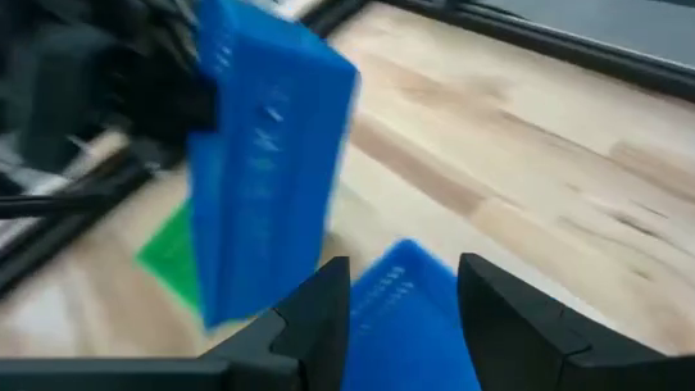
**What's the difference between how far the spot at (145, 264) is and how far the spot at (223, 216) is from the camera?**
approx. 241 mm

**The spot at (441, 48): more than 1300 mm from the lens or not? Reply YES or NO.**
NO

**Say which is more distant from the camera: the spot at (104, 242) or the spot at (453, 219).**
the spot at (104, 242)

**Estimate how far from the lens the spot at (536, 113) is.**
approx. 451 mm

